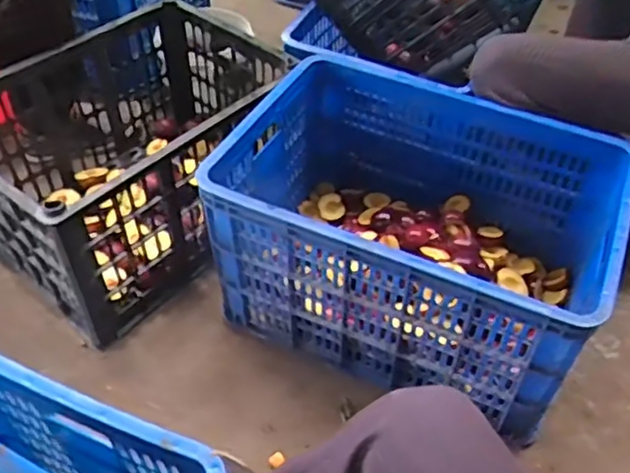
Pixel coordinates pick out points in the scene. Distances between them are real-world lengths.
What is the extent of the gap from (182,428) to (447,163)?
1.979ft

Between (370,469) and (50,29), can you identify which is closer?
(370,469)

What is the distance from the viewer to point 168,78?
127.7 centimetres

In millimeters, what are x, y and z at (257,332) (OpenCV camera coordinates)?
(-92, 154, 1036)

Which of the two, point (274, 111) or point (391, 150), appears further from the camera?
point (391, 150)

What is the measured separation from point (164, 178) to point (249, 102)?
180 millimetres

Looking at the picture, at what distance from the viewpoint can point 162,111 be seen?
130.3 centimetres

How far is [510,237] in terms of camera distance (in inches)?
44.31

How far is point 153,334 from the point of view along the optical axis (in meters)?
1.068

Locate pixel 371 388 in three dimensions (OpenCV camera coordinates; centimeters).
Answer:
(8.7, 23.2, 97.6)

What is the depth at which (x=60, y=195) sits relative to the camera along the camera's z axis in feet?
3.762

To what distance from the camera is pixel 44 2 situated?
1.082 m

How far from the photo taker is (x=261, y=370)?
1.010m

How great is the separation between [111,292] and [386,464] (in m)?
0.651

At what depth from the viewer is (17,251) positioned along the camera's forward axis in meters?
1.049

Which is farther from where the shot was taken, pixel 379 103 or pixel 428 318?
pixel 379 103

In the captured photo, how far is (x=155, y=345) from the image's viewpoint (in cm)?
105.7

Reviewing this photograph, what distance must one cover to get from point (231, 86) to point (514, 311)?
75.0 centimetres

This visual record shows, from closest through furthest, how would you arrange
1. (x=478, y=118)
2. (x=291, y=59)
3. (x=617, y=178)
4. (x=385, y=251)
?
1. (x=385, y=251)
2. (x=617, y=178)
3. (x=478, y=118)
4. (x=291, y=59)

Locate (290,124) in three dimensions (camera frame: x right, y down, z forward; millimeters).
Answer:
(-40, -185, 1055)

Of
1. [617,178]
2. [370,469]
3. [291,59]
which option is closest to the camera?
[370,469]

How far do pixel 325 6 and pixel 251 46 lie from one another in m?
0.197

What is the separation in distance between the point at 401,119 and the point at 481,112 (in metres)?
0.152
